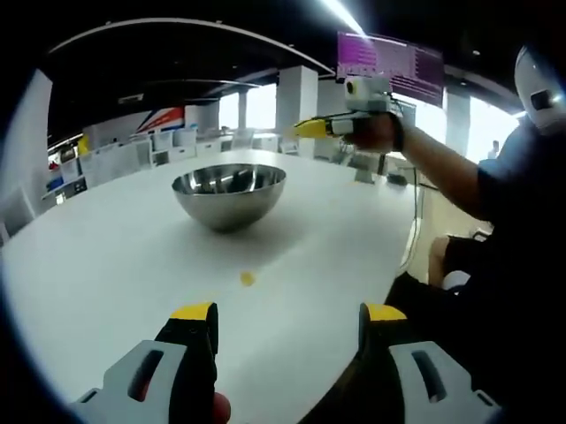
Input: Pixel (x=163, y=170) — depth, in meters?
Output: 0.748 meters
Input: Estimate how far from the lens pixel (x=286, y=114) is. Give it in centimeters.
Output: 410.8 centimeters
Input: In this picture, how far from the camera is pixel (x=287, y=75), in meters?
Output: 3.635 meters
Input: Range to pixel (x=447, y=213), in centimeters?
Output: 233.2 centimeters
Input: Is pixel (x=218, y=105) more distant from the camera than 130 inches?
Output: yes
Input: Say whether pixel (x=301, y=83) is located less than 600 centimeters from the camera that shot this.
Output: yes
